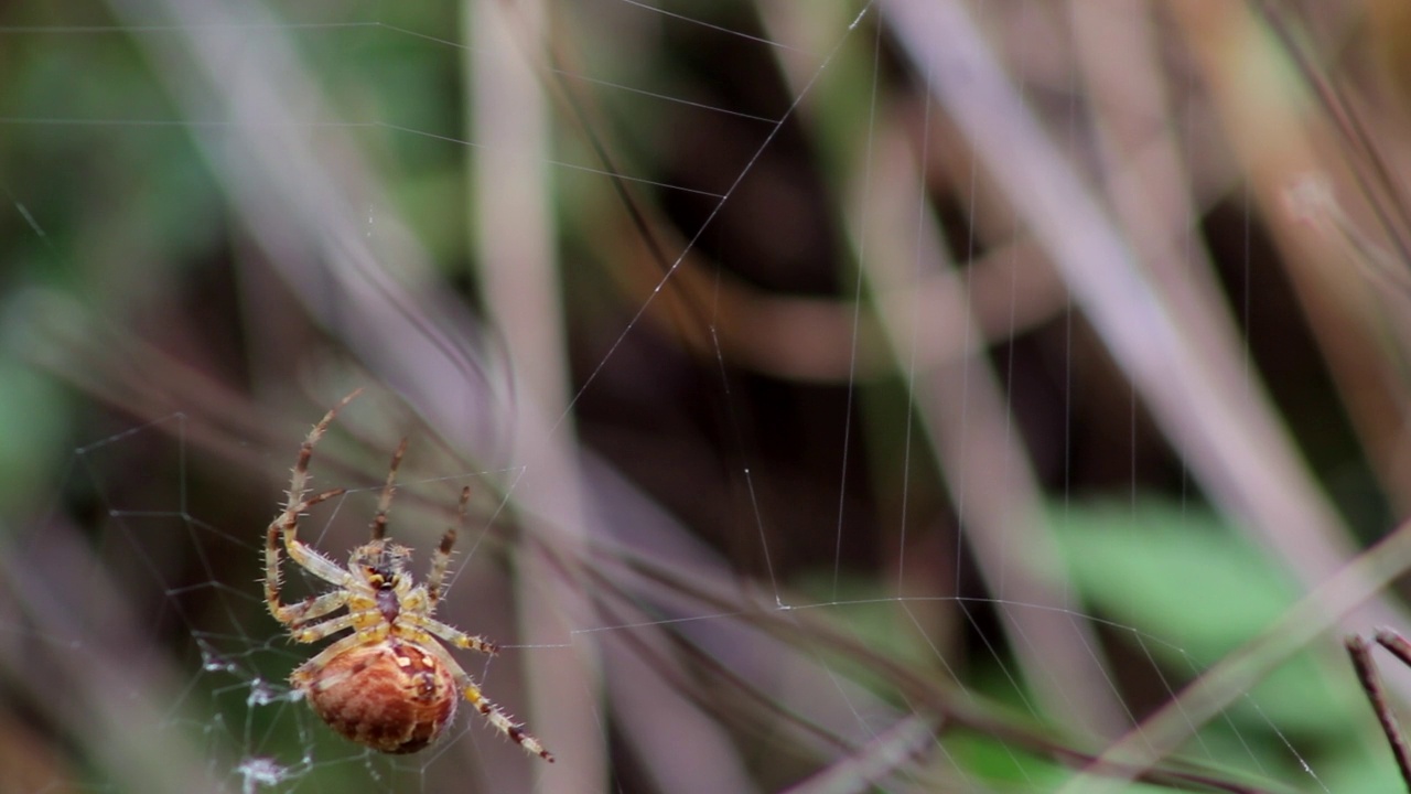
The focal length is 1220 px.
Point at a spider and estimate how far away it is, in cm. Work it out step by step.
Position in the image: (383, 623)
Endpoints: (295, 462), (433, 739)
Size in pixels = sqrt((433 - 295)^2 + (739 - 462)^2) = 309 px
Actual size: about 2.5 cm
Depth = focal length * actual size / size in pixels = 1220 * 2.5 / 309 = 9.9 cm
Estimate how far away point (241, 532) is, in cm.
12.3
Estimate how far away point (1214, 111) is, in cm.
11.0
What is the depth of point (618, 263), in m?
0.12
